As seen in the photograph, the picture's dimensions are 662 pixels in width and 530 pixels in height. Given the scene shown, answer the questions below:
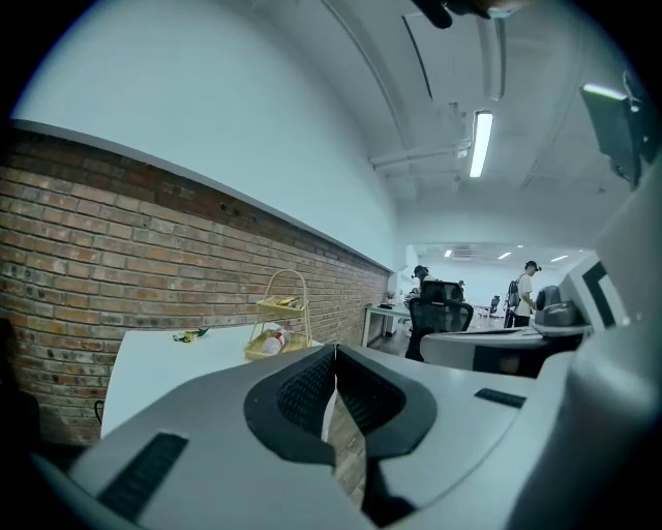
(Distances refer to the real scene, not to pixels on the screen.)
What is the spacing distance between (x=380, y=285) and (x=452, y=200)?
2344mm

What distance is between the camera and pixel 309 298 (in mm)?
1266

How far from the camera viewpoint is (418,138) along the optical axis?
5.559 ft

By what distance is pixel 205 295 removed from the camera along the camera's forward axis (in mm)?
634

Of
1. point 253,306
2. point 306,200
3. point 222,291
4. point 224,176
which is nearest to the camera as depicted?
point 224,176

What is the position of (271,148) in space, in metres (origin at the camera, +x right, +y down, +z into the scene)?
(-0.351, -0.690, 0.735)

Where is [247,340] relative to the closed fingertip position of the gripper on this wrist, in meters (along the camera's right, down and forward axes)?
(-0.400, 0.277, 0.526)

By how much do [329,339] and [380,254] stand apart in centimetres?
141.9

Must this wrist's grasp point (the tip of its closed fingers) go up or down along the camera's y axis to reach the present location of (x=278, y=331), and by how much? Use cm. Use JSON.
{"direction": "down", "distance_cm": 20.0}

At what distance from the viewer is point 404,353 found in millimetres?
2310

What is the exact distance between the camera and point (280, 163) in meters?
0.800

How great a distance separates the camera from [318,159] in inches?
41.91

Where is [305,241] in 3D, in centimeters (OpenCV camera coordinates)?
(-21.0, -20.9, 119.6)

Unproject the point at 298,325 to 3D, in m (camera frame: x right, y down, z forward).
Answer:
(-0.266, 0.443, 1.161)

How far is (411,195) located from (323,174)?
2573 mm

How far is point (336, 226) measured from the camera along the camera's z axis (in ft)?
4.307

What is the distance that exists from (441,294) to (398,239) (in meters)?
2.325

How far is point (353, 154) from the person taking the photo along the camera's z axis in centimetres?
150.9

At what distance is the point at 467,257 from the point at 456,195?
8.321ft

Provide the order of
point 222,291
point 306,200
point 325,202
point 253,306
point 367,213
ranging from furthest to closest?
point 367,213 > point 325,202 > point 306,200 > point 253,306 > point 222,291

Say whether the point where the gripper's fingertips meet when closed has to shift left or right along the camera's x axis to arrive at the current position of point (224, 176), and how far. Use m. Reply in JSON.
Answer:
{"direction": "left", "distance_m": 0.492}

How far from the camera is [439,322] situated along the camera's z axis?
1.056 m

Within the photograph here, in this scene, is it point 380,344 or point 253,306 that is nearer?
point 253,306

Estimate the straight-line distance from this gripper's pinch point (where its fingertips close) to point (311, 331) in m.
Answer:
1.300

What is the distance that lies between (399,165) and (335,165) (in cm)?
124.6

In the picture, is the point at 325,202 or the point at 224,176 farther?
the point at 325,202

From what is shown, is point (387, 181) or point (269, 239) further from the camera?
point (387, 181)
